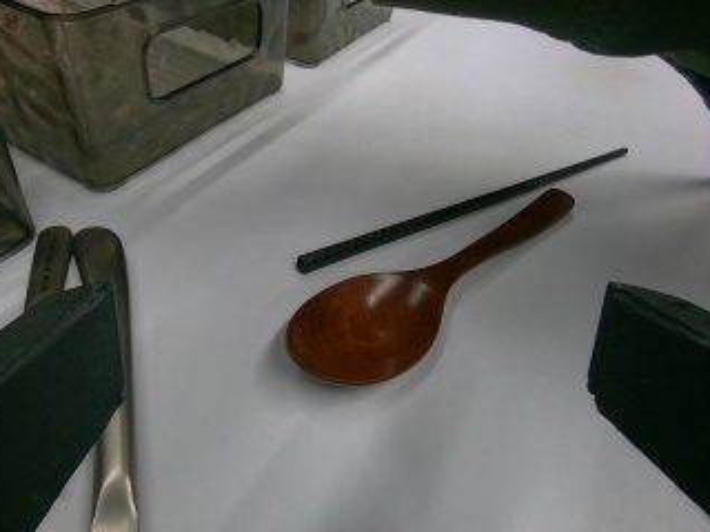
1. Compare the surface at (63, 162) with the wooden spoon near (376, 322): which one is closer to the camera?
The wooden spoon near (376, 322)
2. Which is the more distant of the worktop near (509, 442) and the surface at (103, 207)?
The surface at (103, 207)
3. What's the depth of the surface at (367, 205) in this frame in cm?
23.8 centimeters
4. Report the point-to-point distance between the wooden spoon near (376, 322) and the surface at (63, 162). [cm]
15.7 centimeters
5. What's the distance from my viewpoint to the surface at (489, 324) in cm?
19.8 centimeters
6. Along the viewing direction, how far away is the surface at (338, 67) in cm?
34.2 centimeters
